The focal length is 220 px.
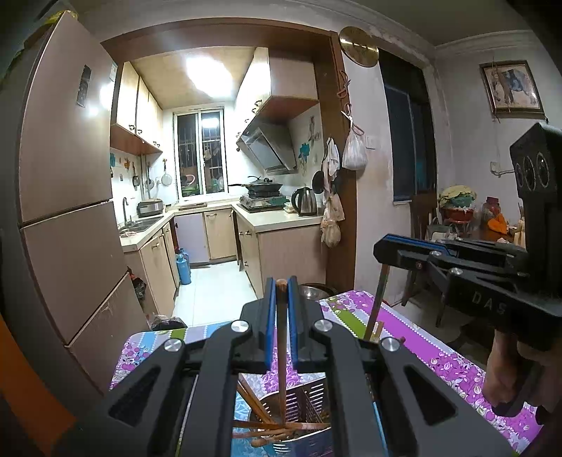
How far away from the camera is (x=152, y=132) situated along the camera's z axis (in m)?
2.044

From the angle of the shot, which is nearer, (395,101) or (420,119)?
(395,101)

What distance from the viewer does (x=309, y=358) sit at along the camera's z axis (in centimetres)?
6.7

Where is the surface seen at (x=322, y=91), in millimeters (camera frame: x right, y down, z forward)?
(282, -977, 1246)

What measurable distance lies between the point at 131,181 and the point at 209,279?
1.627 meters

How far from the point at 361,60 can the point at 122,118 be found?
1.823m

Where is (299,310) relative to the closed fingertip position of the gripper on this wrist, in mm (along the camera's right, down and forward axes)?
(8, 0, -39)

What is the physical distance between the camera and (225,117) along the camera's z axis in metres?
2.865

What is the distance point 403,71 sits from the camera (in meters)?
1.304

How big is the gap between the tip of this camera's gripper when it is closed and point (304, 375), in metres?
0.350

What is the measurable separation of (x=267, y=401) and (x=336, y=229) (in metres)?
1.216

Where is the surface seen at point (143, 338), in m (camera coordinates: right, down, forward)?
(-0.395, 0.300, 0.466)

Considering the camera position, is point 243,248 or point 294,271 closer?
point 294,271

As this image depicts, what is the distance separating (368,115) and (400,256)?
1.384m

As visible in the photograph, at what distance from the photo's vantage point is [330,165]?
1264 millimetres

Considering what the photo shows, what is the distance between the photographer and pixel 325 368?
0.066 metres

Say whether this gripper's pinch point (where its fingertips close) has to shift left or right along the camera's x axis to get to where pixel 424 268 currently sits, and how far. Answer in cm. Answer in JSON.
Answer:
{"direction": "right", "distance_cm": 8.7}

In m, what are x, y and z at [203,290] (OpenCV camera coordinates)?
(-0.843, 0.622, 2.170)

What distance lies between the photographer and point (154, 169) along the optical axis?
262.6cm

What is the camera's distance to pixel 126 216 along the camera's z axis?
1.791 m

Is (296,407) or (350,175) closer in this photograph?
(296,407)

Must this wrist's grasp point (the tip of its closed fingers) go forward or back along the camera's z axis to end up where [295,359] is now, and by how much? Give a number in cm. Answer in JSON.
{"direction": "back", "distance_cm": 6.2}

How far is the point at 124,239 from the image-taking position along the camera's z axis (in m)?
1.290

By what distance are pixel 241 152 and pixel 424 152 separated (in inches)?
95.98

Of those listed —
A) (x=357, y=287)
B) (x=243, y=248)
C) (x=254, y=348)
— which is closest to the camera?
(x=254, y=348)

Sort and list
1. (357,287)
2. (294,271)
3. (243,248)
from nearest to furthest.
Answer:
(357,287) < (294,271) < (243,248)

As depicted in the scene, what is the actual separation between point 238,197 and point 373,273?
218.4cm
